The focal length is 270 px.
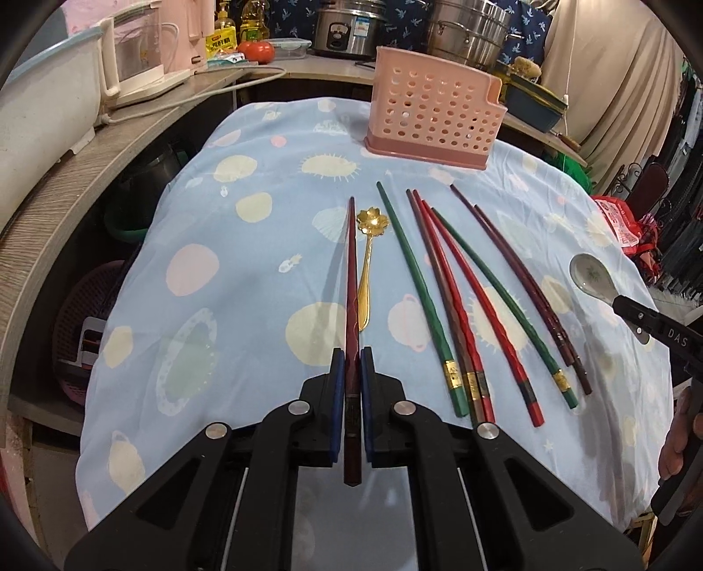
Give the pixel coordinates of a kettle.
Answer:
[131,52]

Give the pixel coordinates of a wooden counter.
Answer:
(57,206)

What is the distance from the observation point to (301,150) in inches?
11.87

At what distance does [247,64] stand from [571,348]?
77.7cm

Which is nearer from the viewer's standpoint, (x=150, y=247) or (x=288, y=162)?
(x=150, y=247)

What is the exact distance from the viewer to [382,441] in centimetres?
6.4

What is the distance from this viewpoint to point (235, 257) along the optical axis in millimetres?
196

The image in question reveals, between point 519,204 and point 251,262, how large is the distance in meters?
0.325

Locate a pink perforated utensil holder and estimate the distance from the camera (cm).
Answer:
(431,110), 27.5 cm

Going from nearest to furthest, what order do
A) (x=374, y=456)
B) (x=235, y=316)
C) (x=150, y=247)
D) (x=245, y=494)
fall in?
(x=245, y=494)
(x=374, y=456)
(x=235, y=316)
(x=150, y=247)

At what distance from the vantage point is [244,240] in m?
0.207

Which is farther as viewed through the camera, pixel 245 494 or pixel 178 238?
pixel 178 238

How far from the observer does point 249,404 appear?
0.138 meters

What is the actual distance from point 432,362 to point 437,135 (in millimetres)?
287

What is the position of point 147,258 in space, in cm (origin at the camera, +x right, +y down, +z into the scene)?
(-17.8, -2.4, 18.5)

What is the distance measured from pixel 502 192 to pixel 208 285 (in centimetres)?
35.0

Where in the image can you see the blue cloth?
(246, 272)

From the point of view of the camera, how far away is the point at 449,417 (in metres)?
0.150

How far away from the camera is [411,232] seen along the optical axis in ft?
0.790

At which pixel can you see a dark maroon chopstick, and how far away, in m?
[351, 263], 0.201 m

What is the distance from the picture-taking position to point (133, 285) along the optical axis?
0.553ft

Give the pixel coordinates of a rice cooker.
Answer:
(346,26)

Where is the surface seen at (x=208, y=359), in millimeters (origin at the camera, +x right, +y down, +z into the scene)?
(-91, 47, 148)
